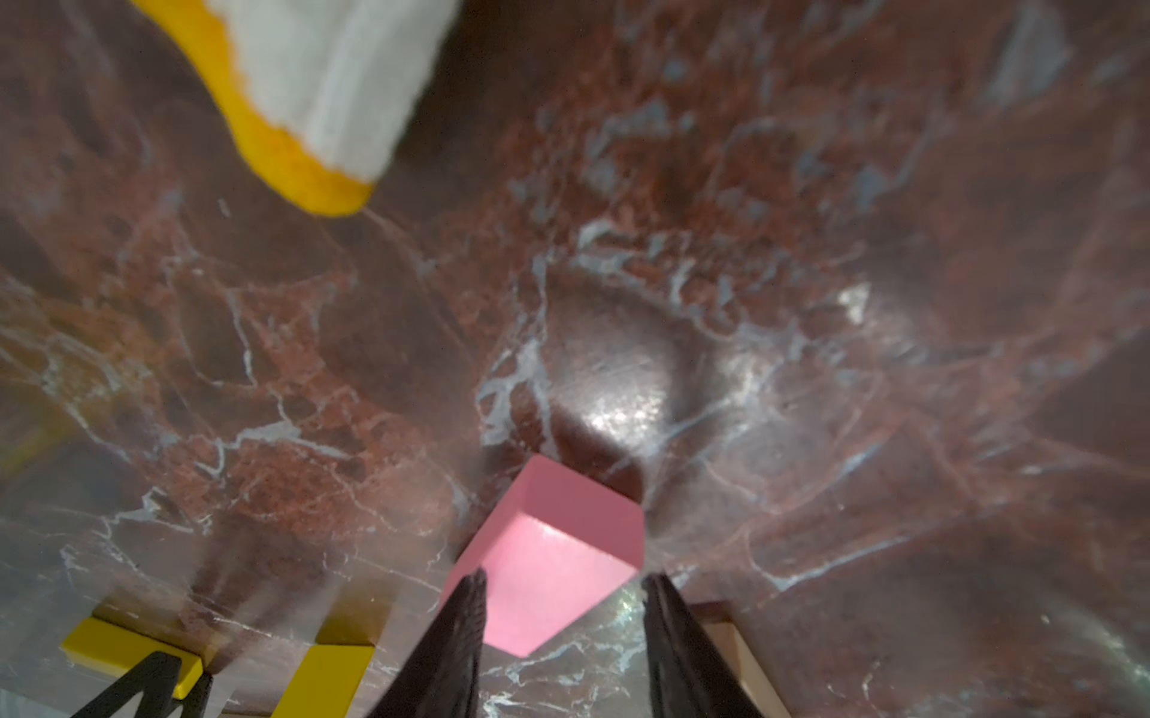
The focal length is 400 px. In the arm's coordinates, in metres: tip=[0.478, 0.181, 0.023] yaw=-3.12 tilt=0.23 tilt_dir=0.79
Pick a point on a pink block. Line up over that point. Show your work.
Pink block: at (557, 544)
Going straight down, the gripper lands at: (566, 589)
Gap right in the picture ≈ -0.002 m
Gap up in the picture ≈ 0.021 m
Picture right, in the arm's axes = (cos(yaw), sin(yaw)) = (cos(-3.12), sin(-3.12)) = (-1.000, -0.022)
Picture up, in the arm's axes = (-sin(yaw), cos(yaw)) = (0.022, -1.000)
Move = gap right × picture right + gap up × picture up = -0.002 × (-1.000, -0.022) + 0.021 × (0.022, -1.000) = (0.002, -0.021) m
Goal = tip + move = (0.478, 0.181) + (0.002, -0.021) = (0.480, 0.160) m
Length of the move = √(0.002² + (-0.021)²) = 0.021 m
Already lined up (within 0.02 m)? 0.021 ≥ 0.02, so no
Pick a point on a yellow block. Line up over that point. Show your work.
Yellow block: at (321, 691)
Going straight down, the gripper lands at: (566, 589)
Gap right in the picture ≈ -0.100 m
Gap up in the picture ≈ -0.102 m
Picture right, in the arm's axes = (cos(yaw), sin(yaw)) = (cos(-3.12), sin(-3.12)) = (-1.000, -0.022)
Picture up, in the arm's axes = (-sin(yaw), cos(yaw)) = (0.022, -1.000)
Move = gap right × picture right + gap up × picture up = -0.100 × (-1.000, -0.022) + (-0.102) × (0.022, -1.000) = (0.098, 0.104) m
Goal = tip + move = (0.478, 0.181) + (0.098, 0.104) = (0.576, 0.285) m
Length of the move = √(0.098² + 0.104²) = 0.143 m
Already lined up (within 0.02 m)? 0.143 ≥ 0.02, so no
